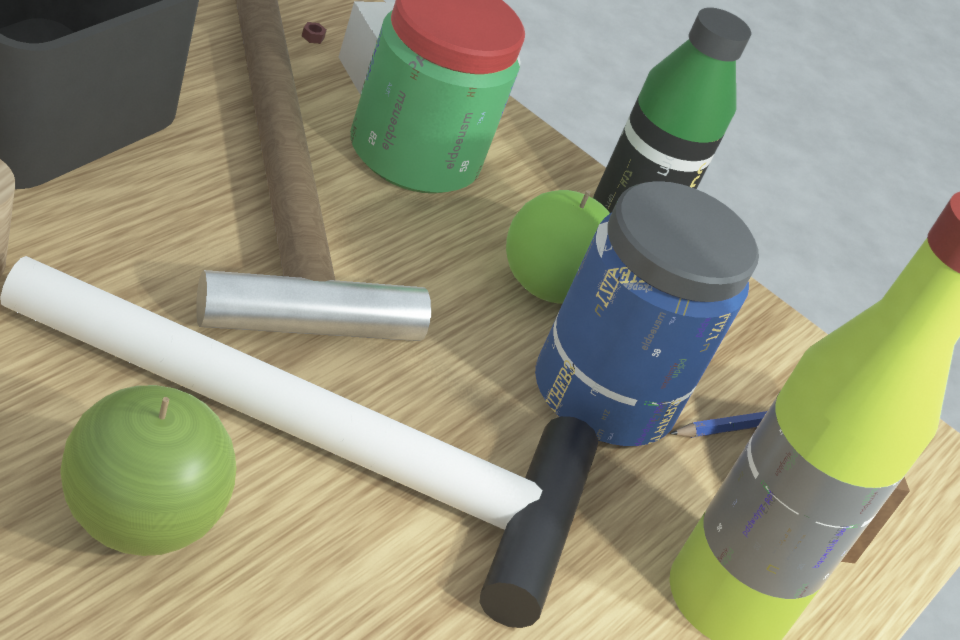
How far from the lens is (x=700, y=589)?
651mm

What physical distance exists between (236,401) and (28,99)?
0.592 feet

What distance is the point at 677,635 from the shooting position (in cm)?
65.4

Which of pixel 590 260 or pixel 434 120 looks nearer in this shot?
pixel 590 260

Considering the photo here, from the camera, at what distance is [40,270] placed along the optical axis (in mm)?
663

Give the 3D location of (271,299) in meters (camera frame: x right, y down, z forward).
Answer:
(-0.098, -0.010, 0.697)

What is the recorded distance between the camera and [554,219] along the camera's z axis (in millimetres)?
761

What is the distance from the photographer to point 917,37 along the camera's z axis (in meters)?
2.719

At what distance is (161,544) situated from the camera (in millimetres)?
573

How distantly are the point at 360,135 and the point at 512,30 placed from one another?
103 mm

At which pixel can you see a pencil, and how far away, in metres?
(720, 425), 0.753 metres

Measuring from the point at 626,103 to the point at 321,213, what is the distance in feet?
5.037

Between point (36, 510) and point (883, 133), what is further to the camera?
point (883, 133)

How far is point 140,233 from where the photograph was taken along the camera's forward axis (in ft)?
2.421

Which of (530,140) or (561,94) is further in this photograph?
(561,94)

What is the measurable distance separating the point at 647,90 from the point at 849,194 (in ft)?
5.006

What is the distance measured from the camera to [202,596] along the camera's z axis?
59.4cm

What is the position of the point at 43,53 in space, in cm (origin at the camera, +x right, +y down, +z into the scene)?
(-20.2, -12.3, 68.4)
